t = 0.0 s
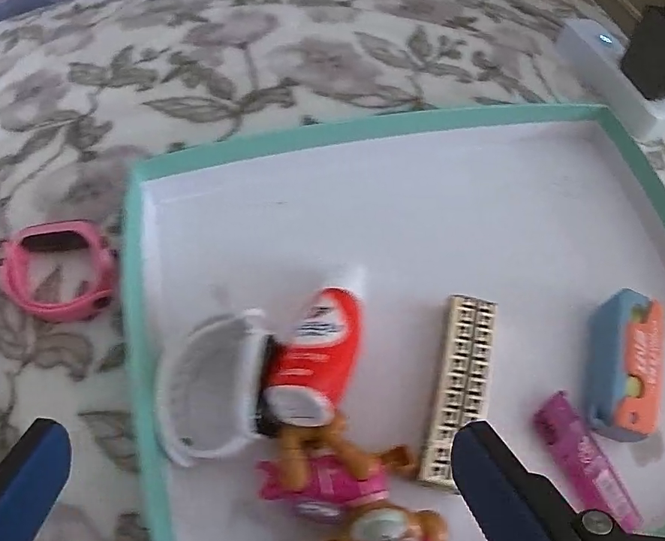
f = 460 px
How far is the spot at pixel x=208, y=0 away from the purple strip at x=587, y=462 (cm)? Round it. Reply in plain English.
approx 40 centimeters

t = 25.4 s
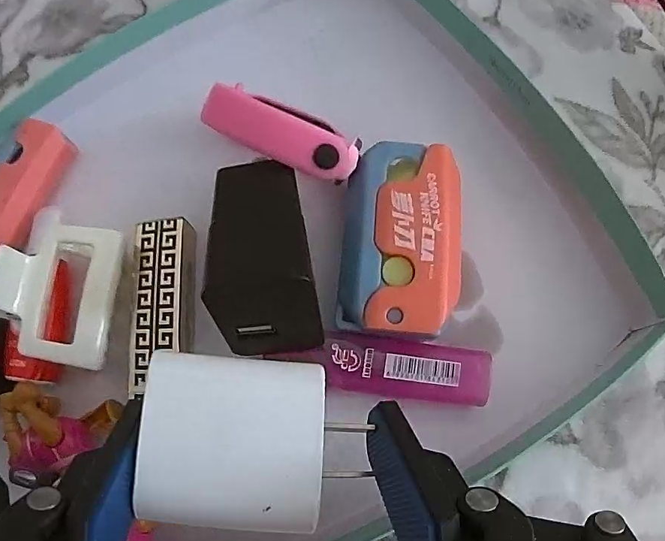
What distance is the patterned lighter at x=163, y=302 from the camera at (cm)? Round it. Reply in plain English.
The depth is 15 centimeters.

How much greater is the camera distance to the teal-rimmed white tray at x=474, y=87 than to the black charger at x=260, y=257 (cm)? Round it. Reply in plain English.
Roughly 7 centimeters farther from the camera.

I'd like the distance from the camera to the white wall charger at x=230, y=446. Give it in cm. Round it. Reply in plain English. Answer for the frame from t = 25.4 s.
9 centimeters.

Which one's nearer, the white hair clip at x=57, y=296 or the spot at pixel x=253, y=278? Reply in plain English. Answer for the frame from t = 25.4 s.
The spot at pixel x=253, y=278, it seems.

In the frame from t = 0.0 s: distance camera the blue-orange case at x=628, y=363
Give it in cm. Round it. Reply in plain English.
I'd estimate 17 centimeters.

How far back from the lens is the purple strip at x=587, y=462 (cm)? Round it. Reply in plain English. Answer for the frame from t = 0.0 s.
The camera is 16 centimeters from the purple strip at x=587, y=462.

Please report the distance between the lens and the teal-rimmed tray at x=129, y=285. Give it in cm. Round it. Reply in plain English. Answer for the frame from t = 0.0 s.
Around 17 centimeters.

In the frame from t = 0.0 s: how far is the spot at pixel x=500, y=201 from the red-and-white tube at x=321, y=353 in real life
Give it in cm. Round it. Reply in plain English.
It comes to 14 centimeters.

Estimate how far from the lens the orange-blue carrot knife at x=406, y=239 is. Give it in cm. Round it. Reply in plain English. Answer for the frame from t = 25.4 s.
About 15 centimeters from the camera.

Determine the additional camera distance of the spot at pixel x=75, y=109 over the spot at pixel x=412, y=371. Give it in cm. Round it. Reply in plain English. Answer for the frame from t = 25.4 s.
5 centimeters more distance.

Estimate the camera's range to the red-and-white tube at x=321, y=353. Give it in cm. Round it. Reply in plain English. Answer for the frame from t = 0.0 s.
Maybe 15 centimeters.

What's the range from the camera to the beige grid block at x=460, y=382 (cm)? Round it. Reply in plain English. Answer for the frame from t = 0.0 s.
Roughly 17 centimeters from the viewpoint.

